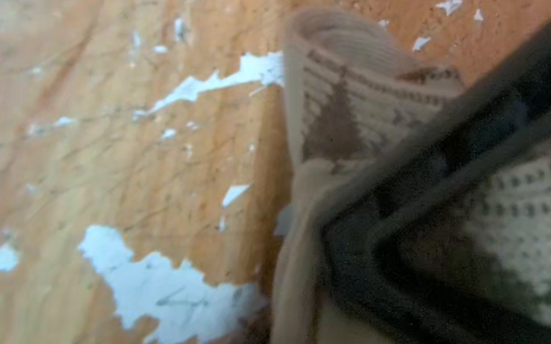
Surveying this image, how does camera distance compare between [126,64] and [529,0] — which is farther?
[529,0]

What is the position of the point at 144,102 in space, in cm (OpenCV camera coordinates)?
(-2.4, -1.3, 10.4)

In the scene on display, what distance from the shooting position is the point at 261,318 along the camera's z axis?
0.108 metres

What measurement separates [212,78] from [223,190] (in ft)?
0.074

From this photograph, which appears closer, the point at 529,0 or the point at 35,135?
the point at 35,135

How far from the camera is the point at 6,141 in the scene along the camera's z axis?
0.328ft

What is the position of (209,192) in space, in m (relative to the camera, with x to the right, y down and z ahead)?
(-0.012, 0.003, 0.111)

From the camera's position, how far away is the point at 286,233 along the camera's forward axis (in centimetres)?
11.8

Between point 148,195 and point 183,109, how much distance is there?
1.7cm

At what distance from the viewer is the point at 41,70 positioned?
0.323 ft

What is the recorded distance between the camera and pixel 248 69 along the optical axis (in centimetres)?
10.7

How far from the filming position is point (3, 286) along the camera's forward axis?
0.346 ft

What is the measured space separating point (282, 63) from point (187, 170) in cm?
2.8

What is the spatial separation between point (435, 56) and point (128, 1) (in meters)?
0.072

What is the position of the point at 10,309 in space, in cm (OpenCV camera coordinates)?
(-4.3, 2.0, 10.7)

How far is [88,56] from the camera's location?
0.100 m

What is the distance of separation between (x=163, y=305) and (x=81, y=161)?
3.2 centimetres

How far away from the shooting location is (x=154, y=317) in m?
0.114

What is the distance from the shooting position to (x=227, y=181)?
0.112 metres
